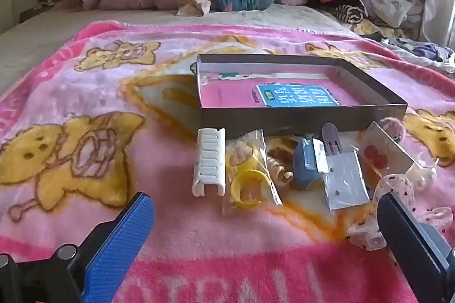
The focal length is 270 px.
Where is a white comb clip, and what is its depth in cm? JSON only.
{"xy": [210, 165], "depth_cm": 23.6}
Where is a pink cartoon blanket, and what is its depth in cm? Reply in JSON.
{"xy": [220, 287], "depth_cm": 17.4}
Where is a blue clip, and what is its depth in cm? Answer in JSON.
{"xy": [305, 165], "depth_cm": 25.6}
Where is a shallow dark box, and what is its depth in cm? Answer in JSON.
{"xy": [300, 116], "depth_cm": 32.9}
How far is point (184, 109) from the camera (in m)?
0.37
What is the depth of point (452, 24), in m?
1.49
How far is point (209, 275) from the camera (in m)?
0.18
